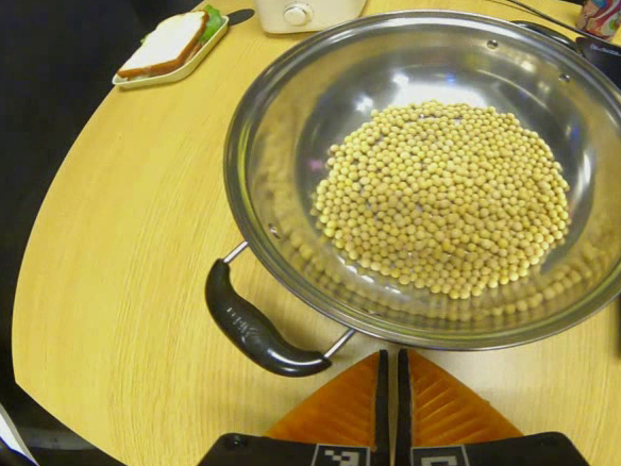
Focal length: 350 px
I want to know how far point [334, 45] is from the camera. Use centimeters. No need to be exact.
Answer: 22 centimetres, roughly.
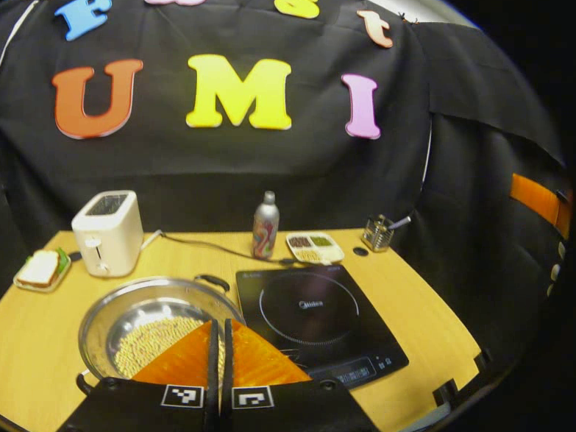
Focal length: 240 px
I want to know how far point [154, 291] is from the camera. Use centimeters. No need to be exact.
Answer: 34 centimetres, roughly.
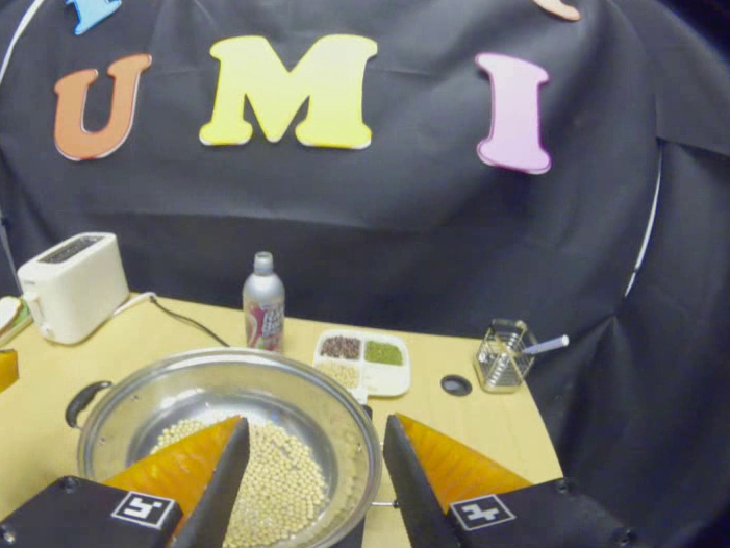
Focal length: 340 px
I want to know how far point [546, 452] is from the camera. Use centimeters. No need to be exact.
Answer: 38 centimetres, roughly.
